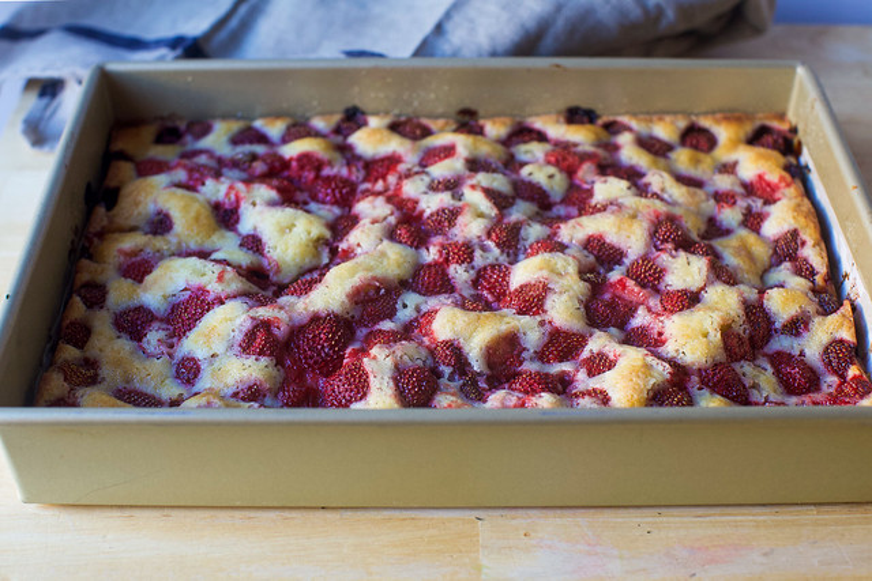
Query: Width across the red strawberry near [324, 342], please.
Result: 24mm.
